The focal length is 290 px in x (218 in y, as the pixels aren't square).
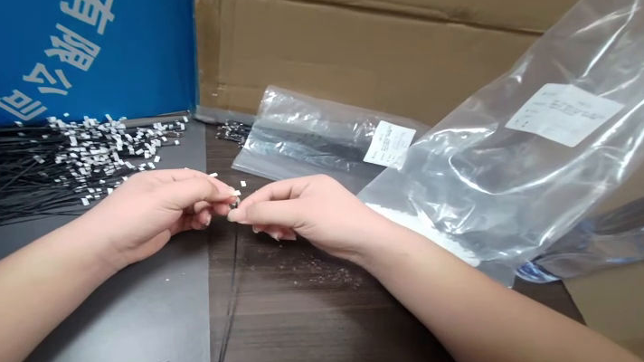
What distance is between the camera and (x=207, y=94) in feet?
1.341

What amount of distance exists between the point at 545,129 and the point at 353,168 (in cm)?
17.7

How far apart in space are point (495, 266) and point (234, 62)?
41.0 cm

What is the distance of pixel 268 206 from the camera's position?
225mm

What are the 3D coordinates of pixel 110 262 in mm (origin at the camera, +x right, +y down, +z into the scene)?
(-159, 77, 177)

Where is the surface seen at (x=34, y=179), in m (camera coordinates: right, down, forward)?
(-0.314, -0.012, 0.263)

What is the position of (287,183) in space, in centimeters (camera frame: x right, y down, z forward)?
(-3.1, 0.3, 25.7)

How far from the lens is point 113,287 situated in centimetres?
20.3

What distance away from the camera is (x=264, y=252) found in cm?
28.2

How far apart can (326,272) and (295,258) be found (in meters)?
0.037

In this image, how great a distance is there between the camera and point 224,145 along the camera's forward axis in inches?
16.67

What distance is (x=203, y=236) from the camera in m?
0.276

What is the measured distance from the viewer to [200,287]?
229 mm

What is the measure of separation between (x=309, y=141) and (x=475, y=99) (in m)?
0.185

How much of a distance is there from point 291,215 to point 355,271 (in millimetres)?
131

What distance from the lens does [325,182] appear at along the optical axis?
9.86 inches

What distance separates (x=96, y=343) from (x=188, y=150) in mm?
317

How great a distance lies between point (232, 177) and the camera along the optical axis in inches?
14.42
